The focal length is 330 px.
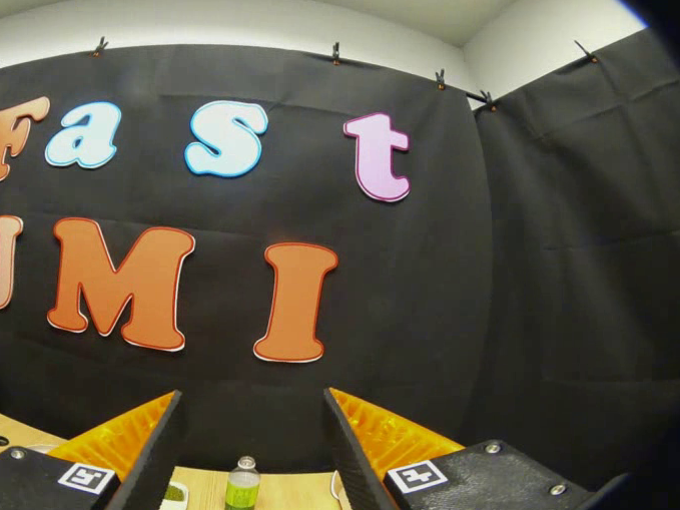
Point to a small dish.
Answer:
[172,505]

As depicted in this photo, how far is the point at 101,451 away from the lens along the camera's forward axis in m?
0.07

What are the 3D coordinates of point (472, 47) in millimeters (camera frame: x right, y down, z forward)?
(1111, -1639, 1716)

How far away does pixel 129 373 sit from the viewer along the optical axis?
571mm

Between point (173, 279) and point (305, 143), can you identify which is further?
point (305, 143)

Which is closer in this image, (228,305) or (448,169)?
(228,305)

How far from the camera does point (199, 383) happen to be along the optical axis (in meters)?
0.62

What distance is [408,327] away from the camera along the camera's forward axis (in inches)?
31.27

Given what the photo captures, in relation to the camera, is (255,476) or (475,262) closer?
(255,476)

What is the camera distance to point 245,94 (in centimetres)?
75.0

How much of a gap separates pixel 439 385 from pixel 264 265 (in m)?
0.60

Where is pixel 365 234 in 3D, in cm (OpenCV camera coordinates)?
(6.4, -5.6, 79.7)

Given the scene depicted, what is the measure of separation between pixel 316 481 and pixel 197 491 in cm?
30.0

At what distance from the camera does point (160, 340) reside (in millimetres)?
601

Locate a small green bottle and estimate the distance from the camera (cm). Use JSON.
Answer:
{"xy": [241, 489], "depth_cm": 39.5}

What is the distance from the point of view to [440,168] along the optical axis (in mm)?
928

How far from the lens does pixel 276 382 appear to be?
677 mm

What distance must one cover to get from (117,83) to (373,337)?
1.06 meters

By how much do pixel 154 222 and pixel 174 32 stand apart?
45.09 inches
